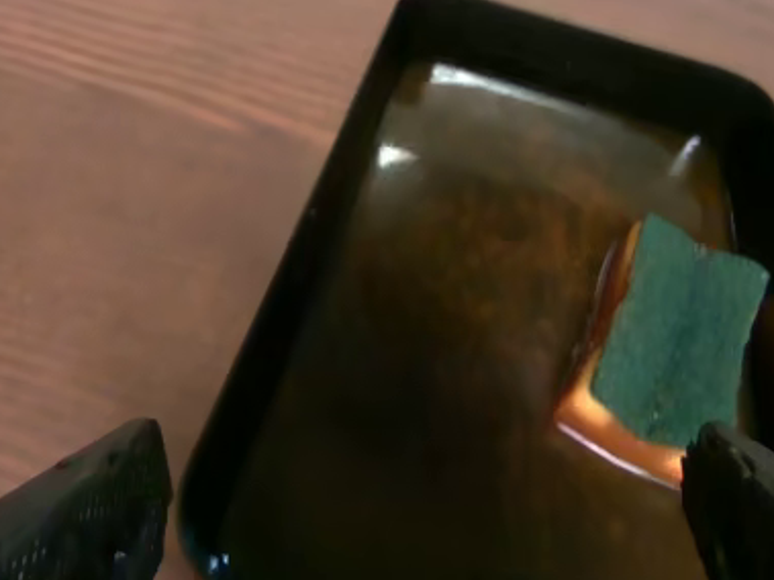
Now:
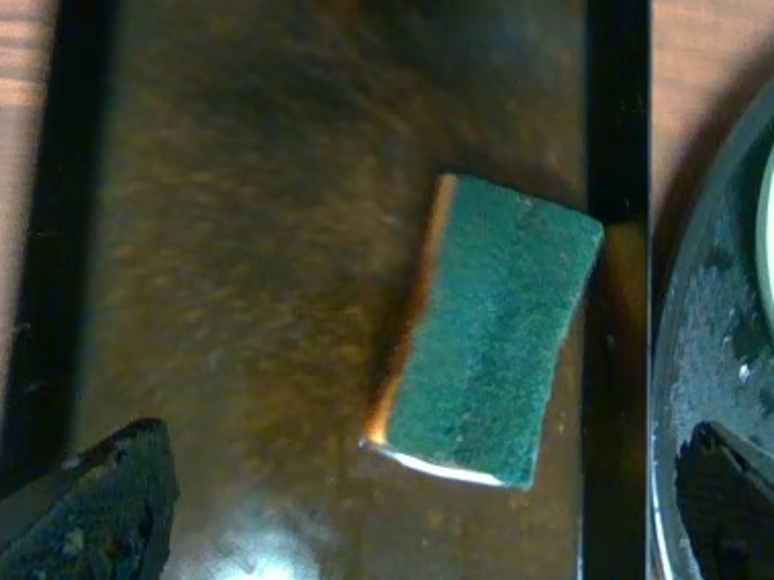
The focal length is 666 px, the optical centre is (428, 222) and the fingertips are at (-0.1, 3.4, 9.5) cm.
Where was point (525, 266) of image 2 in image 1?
[705, 290]
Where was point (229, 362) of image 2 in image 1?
[435, 338]
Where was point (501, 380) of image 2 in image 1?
[689, 373]
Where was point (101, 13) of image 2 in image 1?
[383, 93]
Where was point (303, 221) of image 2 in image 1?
[507, 252]
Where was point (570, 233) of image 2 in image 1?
[743, 271]
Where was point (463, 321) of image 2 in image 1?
[656, 319]
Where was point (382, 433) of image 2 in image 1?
[586, 388]
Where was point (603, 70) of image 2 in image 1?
[745, 192]
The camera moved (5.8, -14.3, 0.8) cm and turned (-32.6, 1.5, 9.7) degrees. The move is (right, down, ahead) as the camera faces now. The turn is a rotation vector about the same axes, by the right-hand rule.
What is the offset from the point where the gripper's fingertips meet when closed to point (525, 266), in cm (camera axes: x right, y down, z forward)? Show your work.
In image 1: (705, 290)
Lens distortion: small
With the camera's turn undone = (705, 290) rotated by (32.6, -1.5, -9.7) degrees = (694, -167)
Shift in y = -167 - 266 = -433 px
Pixels from centre = -167 - 222 = -389 px
Depth = (focal length × move down - pixels from centre × move ahead) / shift = (666 × (-14.3) - (-389) × 0.8) / (-433) = (-9523.8 - (-311.2)) / (-433) = -9212.6 / (-433) = 21.3 cm
Right of the camera = (x - centre x) × depth / focal length = (525 - 428) × 21.3 / 666 = 3.1 cm
Down from the camera = (y - centre y) × depth / focal length = (266 - 222) × 21.3 / 666 = 1.4 cm
Offset = (right, down, depth) - fingertips = (3.1, 1.4, 21.3) - (-0.1, 3.4, 9.5) = (3.2, -2.0, 11.8) cm
Between the fingers? no
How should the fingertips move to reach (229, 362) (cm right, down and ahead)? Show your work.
In image 1: (435, 338)
Lens distortion: small
With the camera's turn undone = (435, 338) rotated by (32.6, -1.5, -9.7) degrees = (403, -56)
Shift in y = -56 - 362 = -418 px
Pixels from centre = -56 - 222 = -278 px
Depth = (focal length × move down - pixels from centre × move ahead) / shift = (666 × (-14.3) - (-278) × 0.8) / (-418) = (-9523.8 - (-222.4)) / (-418) = -9301.4 / (-418) = 22.3 cm
Right of the camera = (x - centre x) × depth / focal length = (229 - 428) × 22.3 / 666 = -6.7 cm
Down from the camera = (y - centre y) × depth / focal length = (362 - 222) × 22.3 / 666 = 4.7 cm
Offset = (right, down, depth) - fingertips = (-6.7, 4.7, 22.3) - (-0.1, 3.4, 9.5) = (-6.6, 1.3, 12.8) cm
Between the fingers? no
